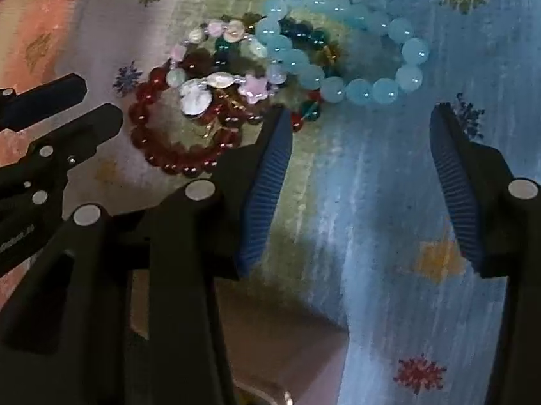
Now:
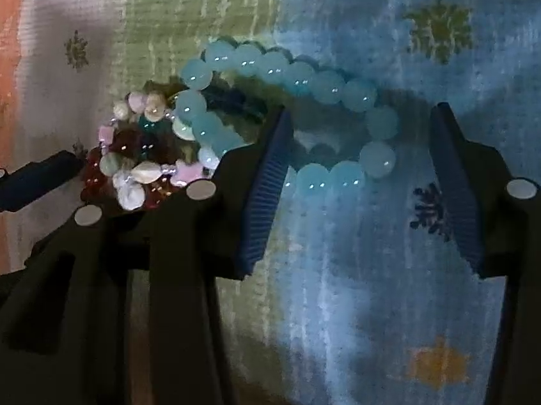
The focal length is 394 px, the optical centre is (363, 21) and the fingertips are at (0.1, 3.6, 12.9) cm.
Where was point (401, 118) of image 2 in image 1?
[430, 48]
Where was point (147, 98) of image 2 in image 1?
[228, 23]
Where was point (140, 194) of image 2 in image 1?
[208, 98]
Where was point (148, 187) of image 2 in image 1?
[216, 93]
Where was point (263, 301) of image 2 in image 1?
[301, 199]
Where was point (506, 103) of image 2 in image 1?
[506, 47]
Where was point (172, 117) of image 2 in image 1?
[250, 38]
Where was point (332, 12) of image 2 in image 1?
out of view
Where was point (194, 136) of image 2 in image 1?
[267, 53]
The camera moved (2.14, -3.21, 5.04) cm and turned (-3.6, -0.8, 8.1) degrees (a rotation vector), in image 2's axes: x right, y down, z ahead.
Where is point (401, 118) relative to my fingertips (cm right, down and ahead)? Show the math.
Same point in image 1: (430, 48)
Lens distortion: small
Corrected for the turn = (430, 48) rotated by (3.6, 0.8, -8.1) degrees = (437, 13)
Shift in y = 13 - 118 = -105 px
Pixels from centre = 13 - 21 = -8 px
Depth = (focal length * move down - pixels from centre * move ahead) / shift = (394 * (-3.21) - (-8) * 5.04) / (-105) = (-1264.74 - (-40.32)) / (-105) = -1224.42 / (-105) = 11.7 cm
Right of the camera = (x - centre x) * depth / focal length = (401 - 363) * 11.7 / 394 = 1.1 cm
Down from the camera = (y - centre y) * depth / focal length = (118 - 21) * 11.7 / 394 = 2.9 cm
From the fingertips = (right, down, depth) - fingertips = (1.1, 2.9, 11.7) - (0.1, 3.6, 12.9) = (1.0, -0.7, -1.2) cm
Between the fingers? maybe
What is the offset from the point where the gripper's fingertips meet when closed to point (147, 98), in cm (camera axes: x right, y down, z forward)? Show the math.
Same point in image 1: (228, 23)
Lens distortion: too large to triangulate
Estimated depth ~ 14.0 cm
Right of the camera ~ -8.7 cm
Down from the camera ~ 3.1 cm
From the fingertips = (right, down, depth) - fingertips = (-8.7, 3.1, 14.0) - (0.1, 3.6, 12.9) = (-8.8, -0.5, 1.1) cm
Between the fingers? no
